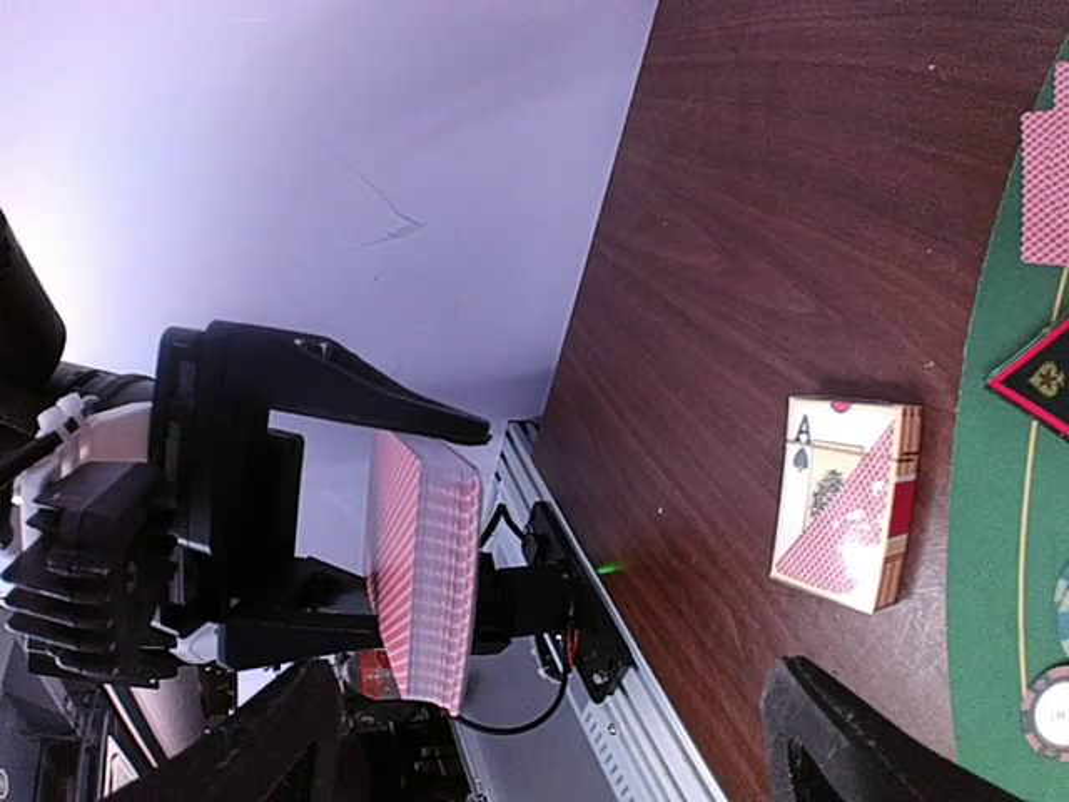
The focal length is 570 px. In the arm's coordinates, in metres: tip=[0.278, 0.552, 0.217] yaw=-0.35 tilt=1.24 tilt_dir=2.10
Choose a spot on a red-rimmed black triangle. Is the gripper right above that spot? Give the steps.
Red-rimmed black triangle: pixel (1033, 376)
Spot straight below the gripper: (995, 573)
Error right in the picture: about 0.029 m
Error up in the picture: about 0.071 m
Picture right, in the arm's axes = (cos(yaw), sin(yaw)) = (cos(-0.35), sin(-0.35)) = (0.939, -0.343)
Picture up, in the arm's axes = (-sin(yaw), cos(yaw)) = (0.343, 0.939)
Move = error right * picture right + error up * picture up = 0.029 * (0.939, -0.343) + 0.071 * (0.343, 0.939) = (0.052, 0.057) m
Target = tip + move = (0.278, 0.552) + (0.052, 0.057) = (0.330, 0.609) m
Length of the move = sqrt(0.052^2 + 0.057^2) = 0.077 m
Lined up (within 0.02 m)? 0.077 >= 0.02, so no
